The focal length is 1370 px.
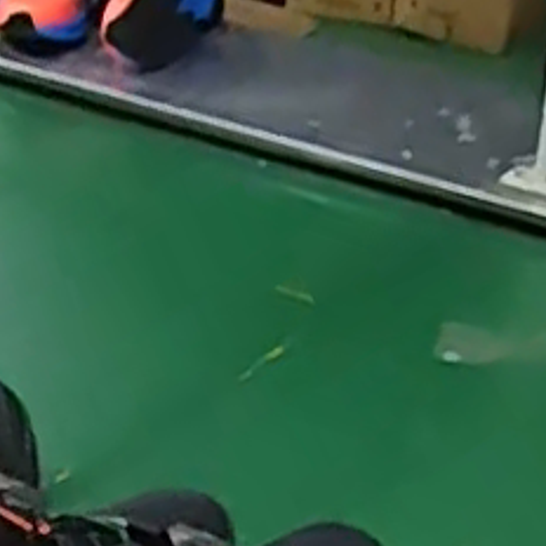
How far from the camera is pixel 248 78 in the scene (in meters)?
1.286

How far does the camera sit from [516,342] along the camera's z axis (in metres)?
0.980

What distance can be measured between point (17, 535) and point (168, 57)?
2.789 feet

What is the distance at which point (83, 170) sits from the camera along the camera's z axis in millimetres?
1219

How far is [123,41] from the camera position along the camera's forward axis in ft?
4.329

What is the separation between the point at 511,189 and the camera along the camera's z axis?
3.719 ft

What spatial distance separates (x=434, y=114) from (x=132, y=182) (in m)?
0.285

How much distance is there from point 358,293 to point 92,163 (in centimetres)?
32.0

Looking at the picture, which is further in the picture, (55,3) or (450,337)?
(55,3)

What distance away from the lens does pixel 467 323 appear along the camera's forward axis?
0.992 metres

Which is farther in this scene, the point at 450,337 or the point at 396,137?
the point at 396,137

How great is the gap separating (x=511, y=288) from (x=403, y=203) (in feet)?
0.511

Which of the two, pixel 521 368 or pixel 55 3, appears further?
pixel 55 3

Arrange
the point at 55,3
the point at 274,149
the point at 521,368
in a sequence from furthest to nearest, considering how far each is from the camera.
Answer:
the point at 55,3, the point at 274,149, the point at 521,368

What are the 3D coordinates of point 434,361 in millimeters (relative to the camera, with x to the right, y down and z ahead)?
(109, 60, 941)

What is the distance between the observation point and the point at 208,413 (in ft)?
2.817

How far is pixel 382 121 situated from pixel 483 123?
0.092 meters

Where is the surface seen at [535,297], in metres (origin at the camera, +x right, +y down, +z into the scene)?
(0.195, 0.019, 1.043)

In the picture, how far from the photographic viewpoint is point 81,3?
4.569ft

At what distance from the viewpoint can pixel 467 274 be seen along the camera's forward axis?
1059 mm

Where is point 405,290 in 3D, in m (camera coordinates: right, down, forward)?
(0.098, 0.014, 1.033)

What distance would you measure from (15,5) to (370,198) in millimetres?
430

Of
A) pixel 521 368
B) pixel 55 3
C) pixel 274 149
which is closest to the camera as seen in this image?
pixel 521 368
